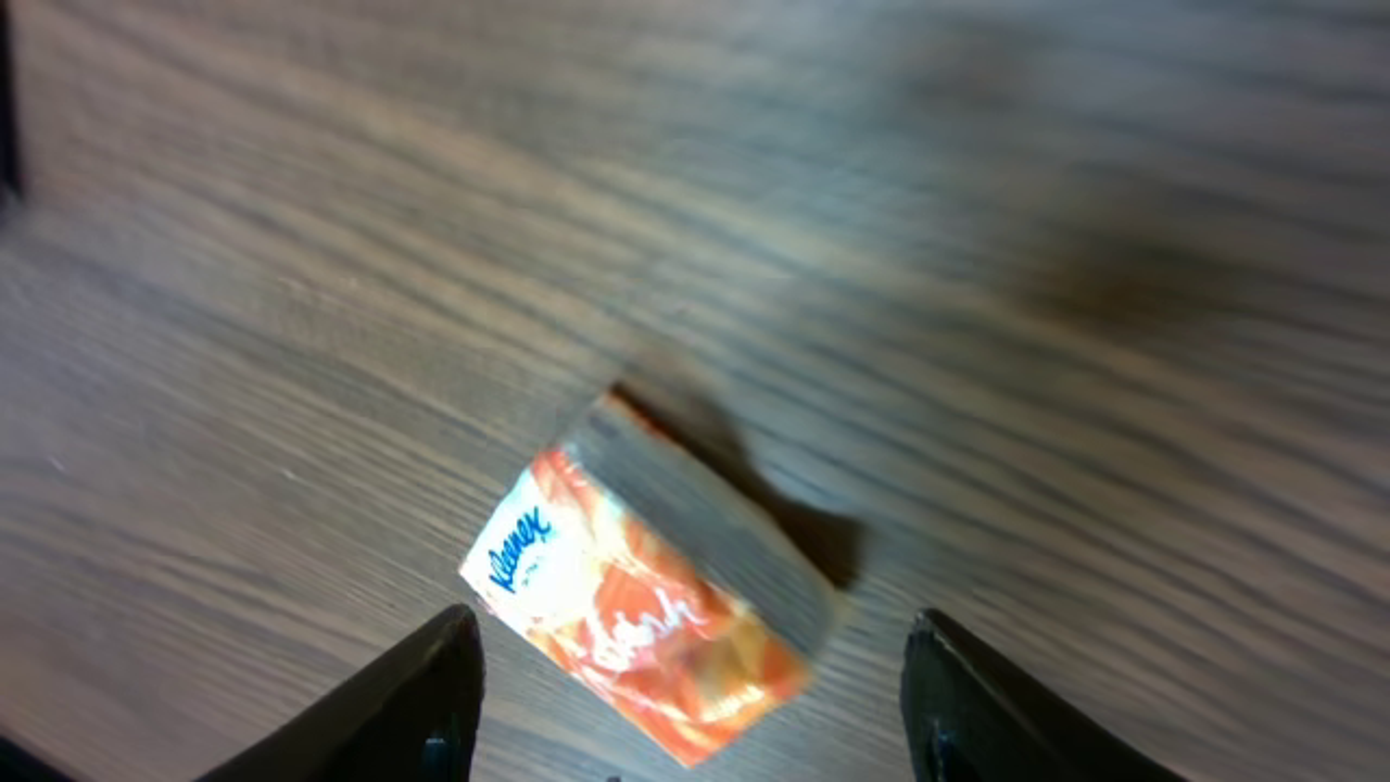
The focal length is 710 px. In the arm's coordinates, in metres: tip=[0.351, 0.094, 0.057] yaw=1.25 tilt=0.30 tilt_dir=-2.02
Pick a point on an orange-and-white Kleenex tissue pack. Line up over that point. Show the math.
Orange-and-white Kleenex tissue pack: pixel (643, 574)
Going straight down, the gripper lands at: (780, 439)
Offset right in the image ≈ -0.021 m
Offset up in the image ≈ -0.017 m
Image right, in the arm's axes = (cos(yaw), sin(yaw)) = (cos(1.25), sin(1.25)) = (0.315, 0.949)
Image up, in the arm's axes = (-sin(yaw), cos(yaw)) = (-0.949, 0.315)
Move = offset right × image right + offset up × image up = -0.021 × (0.315, 0.949) + (-0.017) × (-0.949, 0.315) = (0.010, -0.025) m
Target = tip + move = (0.351, 0.094) + (0.010, -0.025) = (0.361, 0.069) m
Length of the move = √(0.010² + (-0.025)²) = 0.027 m
Lined up before the move (within 0.02 m)? 0.027 ≥ 0.02, so no
